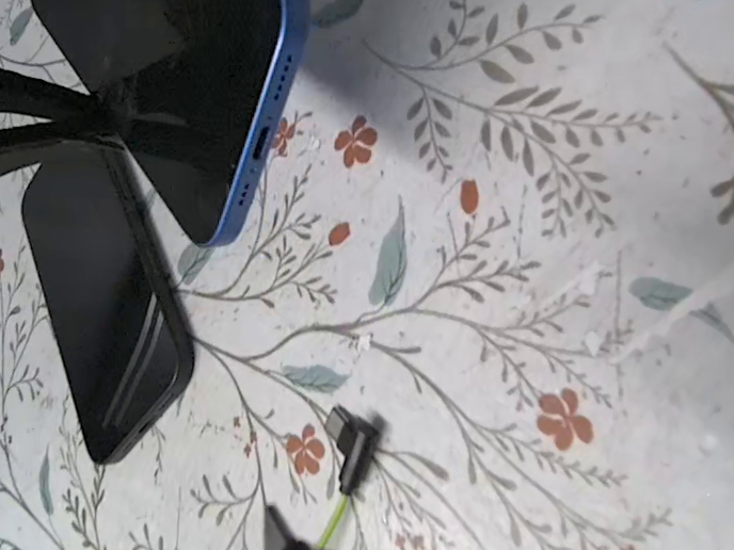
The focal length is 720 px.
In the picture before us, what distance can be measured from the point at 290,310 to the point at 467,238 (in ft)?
0.234

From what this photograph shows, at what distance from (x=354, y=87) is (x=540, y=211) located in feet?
0.264

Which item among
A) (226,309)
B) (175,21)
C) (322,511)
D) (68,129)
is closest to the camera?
(175,21)

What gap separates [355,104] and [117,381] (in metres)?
0.145

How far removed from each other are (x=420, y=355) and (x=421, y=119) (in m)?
0.067

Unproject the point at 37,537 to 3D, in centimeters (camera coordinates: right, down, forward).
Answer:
(-15.0, 11.0, 32.9)

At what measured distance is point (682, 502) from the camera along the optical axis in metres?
0.168

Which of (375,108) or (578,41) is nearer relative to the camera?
(578,41)

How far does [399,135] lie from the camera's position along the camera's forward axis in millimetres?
226

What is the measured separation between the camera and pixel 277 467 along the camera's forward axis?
0.244 meters

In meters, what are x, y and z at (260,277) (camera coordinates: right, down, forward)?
(-0.039, 0.000, 0.259)

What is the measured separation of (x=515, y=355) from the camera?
195 mm

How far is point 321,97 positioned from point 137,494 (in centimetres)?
16.3

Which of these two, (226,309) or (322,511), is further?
(226,309)

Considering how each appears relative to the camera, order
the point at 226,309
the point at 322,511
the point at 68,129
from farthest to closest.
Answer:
the point at 226,309, the point at 322,511, the point at 68,129

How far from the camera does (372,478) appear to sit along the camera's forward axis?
22.0cm

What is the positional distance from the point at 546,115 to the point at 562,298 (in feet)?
0.154

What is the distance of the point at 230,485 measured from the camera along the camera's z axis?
25.6cm

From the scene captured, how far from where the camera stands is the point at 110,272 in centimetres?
30.4

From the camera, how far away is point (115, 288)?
30.0 centimetres

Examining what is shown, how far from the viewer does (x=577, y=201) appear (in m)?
0.189

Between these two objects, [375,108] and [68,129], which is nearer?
[68,129]

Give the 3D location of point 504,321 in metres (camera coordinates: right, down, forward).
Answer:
(0.036, 0.011, 0.198)
